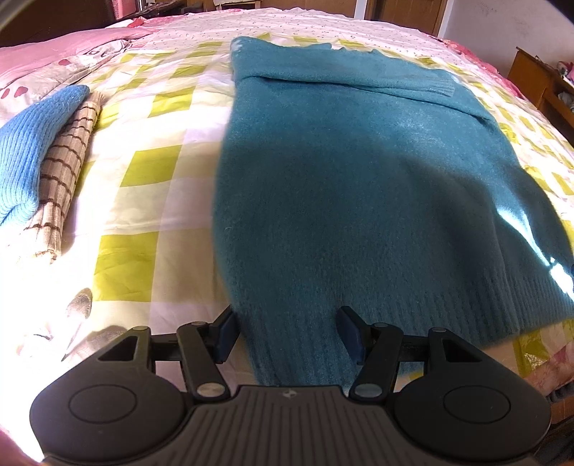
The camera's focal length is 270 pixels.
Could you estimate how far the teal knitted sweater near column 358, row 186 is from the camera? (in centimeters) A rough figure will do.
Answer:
approx. 21 cm
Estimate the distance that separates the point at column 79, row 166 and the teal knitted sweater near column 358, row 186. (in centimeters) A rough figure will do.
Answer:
approx. 29 cm
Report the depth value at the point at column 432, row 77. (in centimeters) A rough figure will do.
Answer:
approx. 34 cm
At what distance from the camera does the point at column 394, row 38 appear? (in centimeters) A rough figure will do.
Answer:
approx. 64 cm
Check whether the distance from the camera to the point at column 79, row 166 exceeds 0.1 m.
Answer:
yes
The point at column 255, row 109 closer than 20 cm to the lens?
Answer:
no
